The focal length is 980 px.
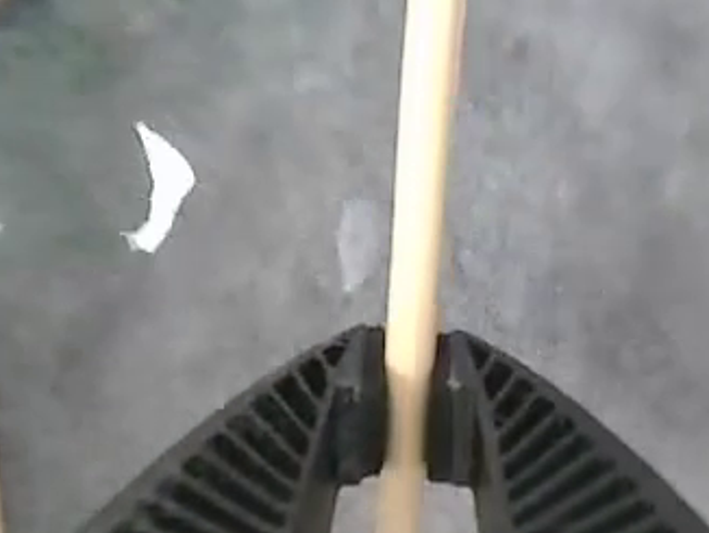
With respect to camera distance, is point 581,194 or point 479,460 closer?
point 479,460

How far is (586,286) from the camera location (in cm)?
18.4

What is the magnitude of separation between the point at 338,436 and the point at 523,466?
0.073 ft

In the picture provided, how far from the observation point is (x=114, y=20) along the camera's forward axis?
187 millimetres

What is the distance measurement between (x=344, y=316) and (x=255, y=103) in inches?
1.73

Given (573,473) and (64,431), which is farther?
(64,431)

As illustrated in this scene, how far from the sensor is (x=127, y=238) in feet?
0.639

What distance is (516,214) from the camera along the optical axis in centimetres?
18.4

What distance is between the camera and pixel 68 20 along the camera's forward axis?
0.188 metres

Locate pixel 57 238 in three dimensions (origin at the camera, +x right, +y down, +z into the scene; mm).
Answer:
(-56, -6, 197)

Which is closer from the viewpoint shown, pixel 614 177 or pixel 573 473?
pixel 573 473

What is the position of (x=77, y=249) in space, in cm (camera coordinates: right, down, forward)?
(-5.2, -0.4, 19.6)

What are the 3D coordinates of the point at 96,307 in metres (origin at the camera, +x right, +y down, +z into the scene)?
(-0.049, 0.008, 0.198)

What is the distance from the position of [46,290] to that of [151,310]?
20 mm

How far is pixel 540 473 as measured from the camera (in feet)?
0.334

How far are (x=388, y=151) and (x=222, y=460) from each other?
9.2 cm

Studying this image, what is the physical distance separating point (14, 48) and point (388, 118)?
0.070 meters

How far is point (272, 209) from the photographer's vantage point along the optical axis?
0.623 ft

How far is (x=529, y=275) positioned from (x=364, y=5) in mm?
59

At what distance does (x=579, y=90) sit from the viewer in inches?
7.00

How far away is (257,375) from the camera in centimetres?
19.6
